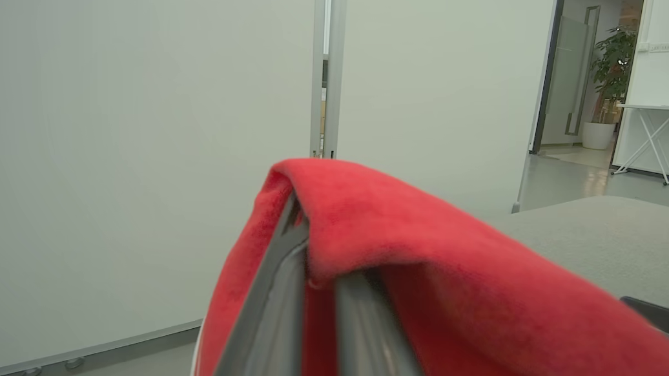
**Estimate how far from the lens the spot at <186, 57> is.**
approx. 61.9 centimetres

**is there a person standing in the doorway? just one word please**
no

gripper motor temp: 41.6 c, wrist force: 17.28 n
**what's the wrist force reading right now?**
the wrist force is 17.28 n.

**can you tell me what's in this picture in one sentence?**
a red cloth is draped over the gripper in front of big pale panels, with a grey surface on the right and a potted plant in the background.

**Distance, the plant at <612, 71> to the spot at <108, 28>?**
approx. 524.7 centimetres

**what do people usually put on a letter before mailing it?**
a postage stamp

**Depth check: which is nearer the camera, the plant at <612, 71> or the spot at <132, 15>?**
the spot at <132, 15>

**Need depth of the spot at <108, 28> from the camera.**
approx. 53.3 centimetres

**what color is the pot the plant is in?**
white

